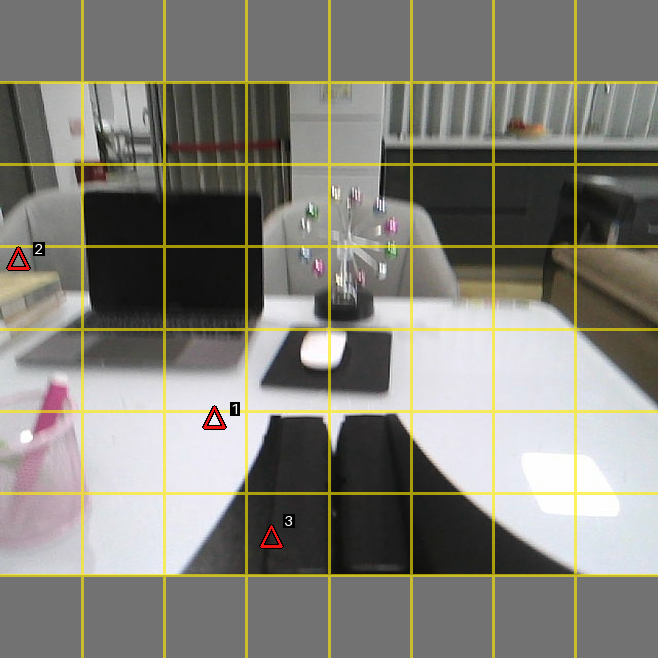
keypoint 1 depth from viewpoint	58 centimeters.
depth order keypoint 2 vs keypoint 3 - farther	Keypoint 2.
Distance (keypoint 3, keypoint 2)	134 centimeters.
